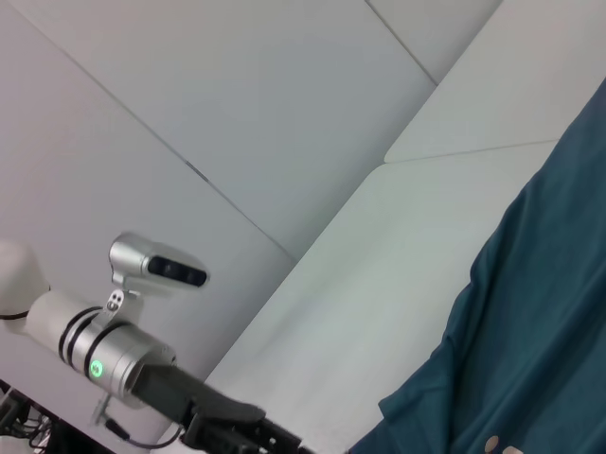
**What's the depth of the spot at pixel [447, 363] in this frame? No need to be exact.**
46 cm, roughly.

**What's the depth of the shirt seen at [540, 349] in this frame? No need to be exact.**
40 cm, roughly.

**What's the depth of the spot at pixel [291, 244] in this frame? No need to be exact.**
94 cm, roughly.

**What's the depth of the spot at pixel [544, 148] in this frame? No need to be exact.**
60 cm, roughly.

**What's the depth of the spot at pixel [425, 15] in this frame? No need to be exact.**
98 cm, roughly.

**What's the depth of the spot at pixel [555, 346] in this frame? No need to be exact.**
39 cm, roughly.

